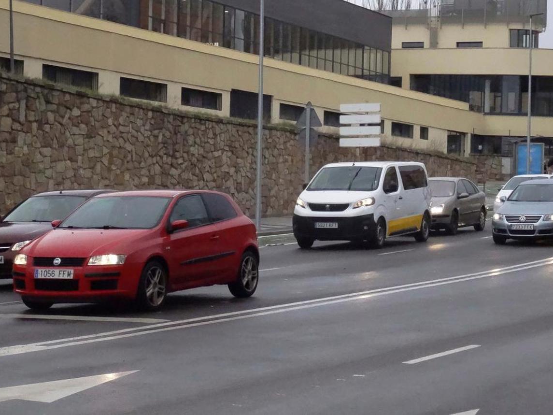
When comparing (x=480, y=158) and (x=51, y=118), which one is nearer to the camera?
(x=51, y=118)

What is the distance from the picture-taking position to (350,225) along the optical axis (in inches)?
890

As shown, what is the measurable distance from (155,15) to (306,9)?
15.0 metres

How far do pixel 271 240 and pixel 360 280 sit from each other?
32.9 ft

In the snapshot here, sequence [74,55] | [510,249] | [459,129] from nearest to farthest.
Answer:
[510,249] < [74,55] < [459,129]

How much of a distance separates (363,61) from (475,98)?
18920 millimetres

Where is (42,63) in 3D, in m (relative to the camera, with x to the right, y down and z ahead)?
(-7.33, -4.52, 33.49)

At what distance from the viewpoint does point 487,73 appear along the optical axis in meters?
78.1

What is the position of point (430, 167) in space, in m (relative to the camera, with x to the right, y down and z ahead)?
(7.69, -1.98, 53.42)

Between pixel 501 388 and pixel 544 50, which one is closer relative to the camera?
pixel 501 388

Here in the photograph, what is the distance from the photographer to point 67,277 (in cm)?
1175

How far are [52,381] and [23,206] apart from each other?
922cm

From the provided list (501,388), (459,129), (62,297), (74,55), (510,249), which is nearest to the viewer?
(501,388)

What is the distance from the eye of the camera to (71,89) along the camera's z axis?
89.4 ft

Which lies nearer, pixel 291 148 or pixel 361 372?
pixel 361 372

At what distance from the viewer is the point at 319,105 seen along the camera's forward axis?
5069cm

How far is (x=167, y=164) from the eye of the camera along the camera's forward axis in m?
31.0

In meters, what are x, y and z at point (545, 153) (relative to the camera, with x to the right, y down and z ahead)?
(20.01, -3.99, 79.78)

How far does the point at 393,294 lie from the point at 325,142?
86.2ft

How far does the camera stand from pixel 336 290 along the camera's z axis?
15.1 meters

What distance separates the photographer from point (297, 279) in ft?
54.8

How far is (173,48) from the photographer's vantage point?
39.4 m

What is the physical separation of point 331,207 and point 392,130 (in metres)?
38.0
